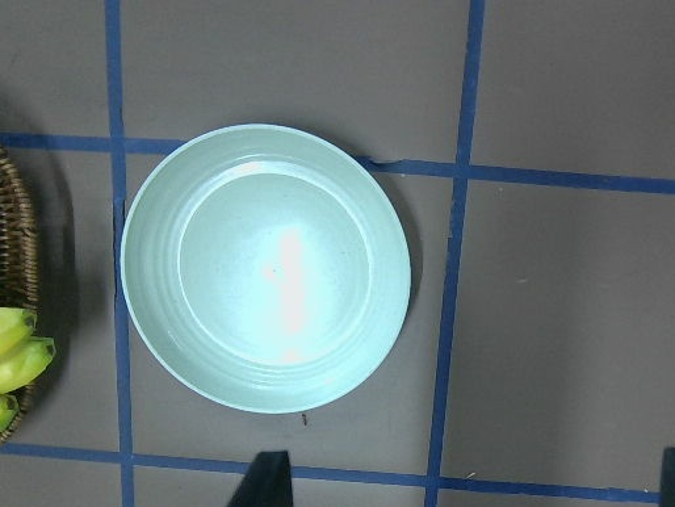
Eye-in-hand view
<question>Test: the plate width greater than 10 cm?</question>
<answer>Yes</answer>
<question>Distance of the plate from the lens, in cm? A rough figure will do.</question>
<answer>About 44 cm from the camera.</answer>
